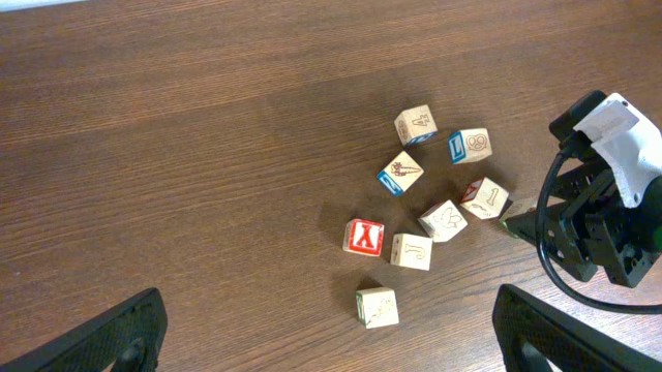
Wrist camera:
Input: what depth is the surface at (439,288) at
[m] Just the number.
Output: 0.345
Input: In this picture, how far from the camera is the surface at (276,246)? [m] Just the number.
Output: 0.332
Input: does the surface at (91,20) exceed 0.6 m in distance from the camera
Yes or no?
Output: no
